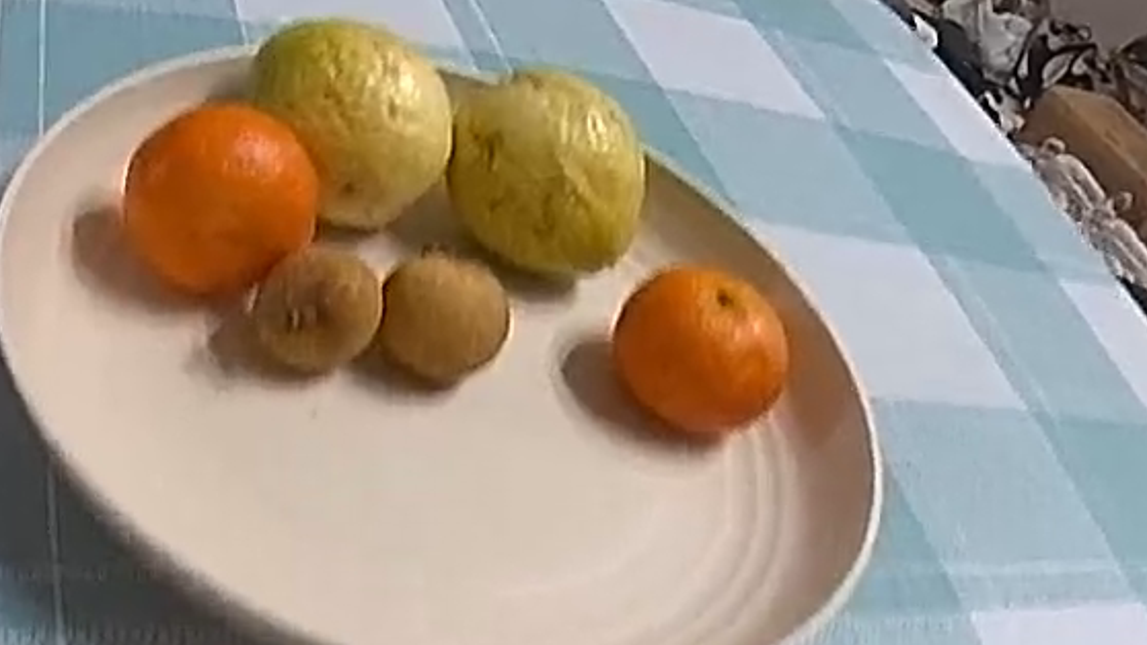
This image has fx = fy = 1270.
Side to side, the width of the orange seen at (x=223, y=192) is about 41 mm.
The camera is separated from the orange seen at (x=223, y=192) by 252 mm.
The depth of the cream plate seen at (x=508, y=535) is 258 mm.
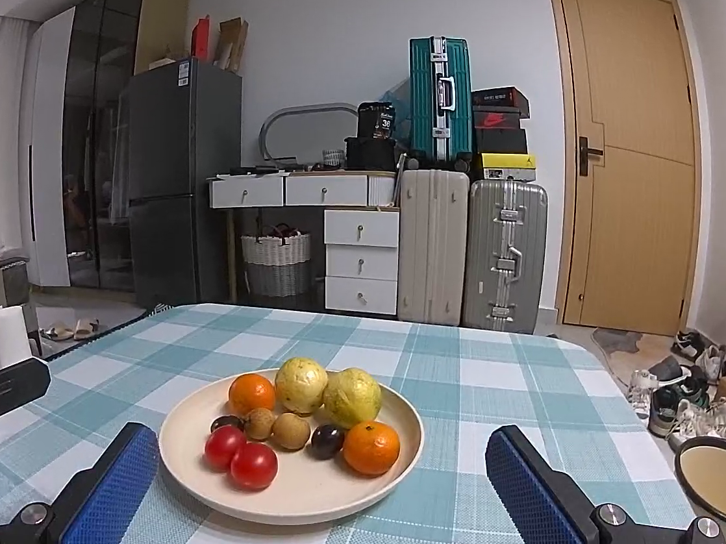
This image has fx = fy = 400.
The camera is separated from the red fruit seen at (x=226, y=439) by 265 mm.
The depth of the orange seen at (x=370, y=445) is 255 mm.
